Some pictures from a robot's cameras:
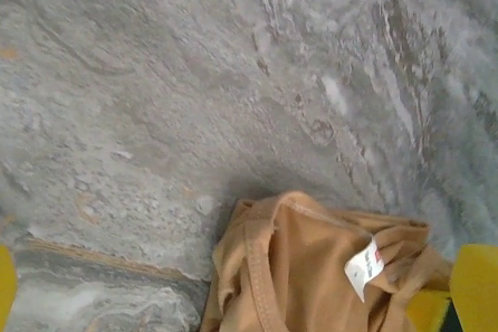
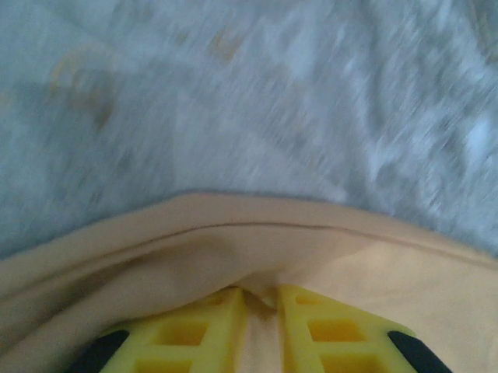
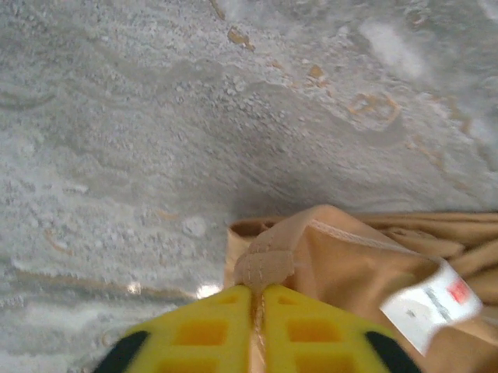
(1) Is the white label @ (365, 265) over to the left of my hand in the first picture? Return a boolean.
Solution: False
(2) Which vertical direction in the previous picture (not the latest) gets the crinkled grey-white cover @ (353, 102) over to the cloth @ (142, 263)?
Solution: Down
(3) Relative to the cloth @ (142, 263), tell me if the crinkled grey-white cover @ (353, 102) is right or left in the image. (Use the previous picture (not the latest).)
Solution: Right
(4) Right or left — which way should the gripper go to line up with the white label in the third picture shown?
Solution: Right
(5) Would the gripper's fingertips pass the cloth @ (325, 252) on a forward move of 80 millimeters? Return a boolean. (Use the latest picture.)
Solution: True
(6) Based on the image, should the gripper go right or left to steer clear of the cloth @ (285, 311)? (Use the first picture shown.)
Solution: Left
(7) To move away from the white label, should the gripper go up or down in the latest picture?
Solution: Up
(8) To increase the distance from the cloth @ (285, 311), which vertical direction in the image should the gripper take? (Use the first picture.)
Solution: Up
